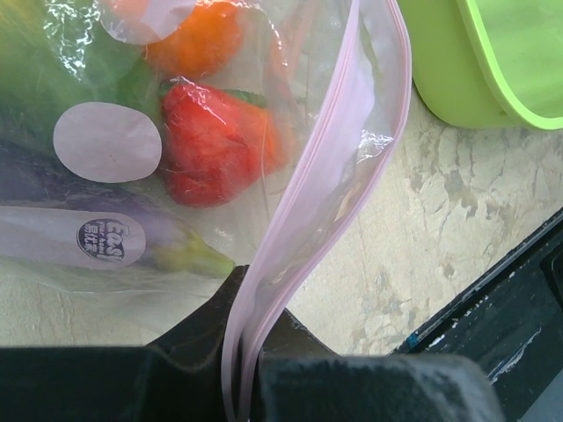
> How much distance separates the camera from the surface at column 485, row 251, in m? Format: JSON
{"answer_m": 0.348}
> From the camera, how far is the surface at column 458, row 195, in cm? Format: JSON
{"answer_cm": 33.7}
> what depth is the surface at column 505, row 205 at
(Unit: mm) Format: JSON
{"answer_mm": 368}
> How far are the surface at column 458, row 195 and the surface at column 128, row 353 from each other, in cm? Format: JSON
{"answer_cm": 35.0}
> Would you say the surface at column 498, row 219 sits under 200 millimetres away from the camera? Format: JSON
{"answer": false}
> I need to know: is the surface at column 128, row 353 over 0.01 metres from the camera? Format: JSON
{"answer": true}
